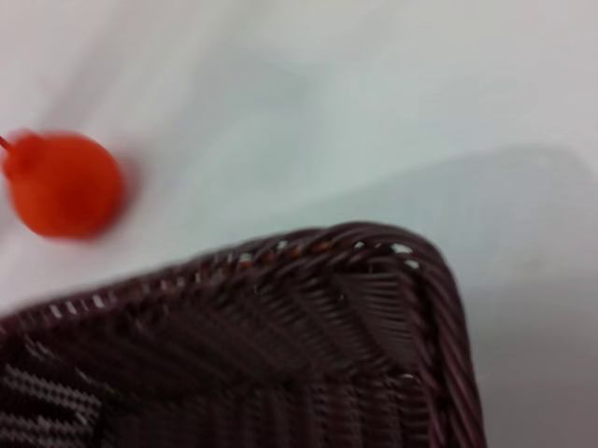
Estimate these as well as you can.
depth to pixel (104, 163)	34.3 centimeters.
